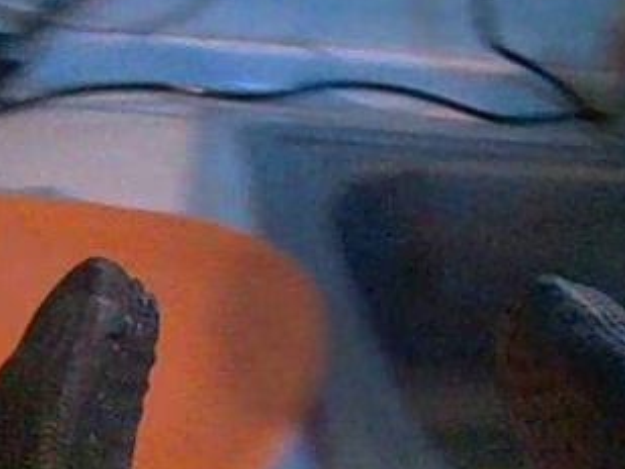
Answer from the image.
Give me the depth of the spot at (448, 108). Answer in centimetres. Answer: Approx. 56 centimetres.
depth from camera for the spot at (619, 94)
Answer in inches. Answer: Approx. 22 inches.
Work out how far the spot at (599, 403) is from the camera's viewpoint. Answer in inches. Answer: Approx. 3 inches.
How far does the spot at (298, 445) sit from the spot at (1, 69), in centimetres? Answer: Approx. 34 centimetres.
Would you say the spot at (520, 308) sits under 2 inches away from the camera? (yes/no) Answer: No.
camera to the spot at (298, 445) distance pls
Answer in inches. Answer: Approx. 9 inches.
